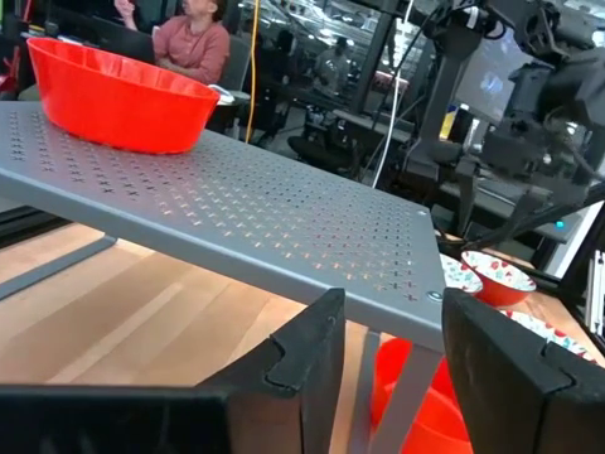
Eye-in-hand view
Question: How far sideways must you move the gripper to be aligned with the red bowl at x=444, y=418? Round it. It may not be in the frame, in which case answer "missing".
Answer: right 6 centimetres

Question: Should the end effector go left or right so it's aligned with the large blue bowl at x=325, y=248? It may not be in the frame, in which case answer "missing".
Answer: missing

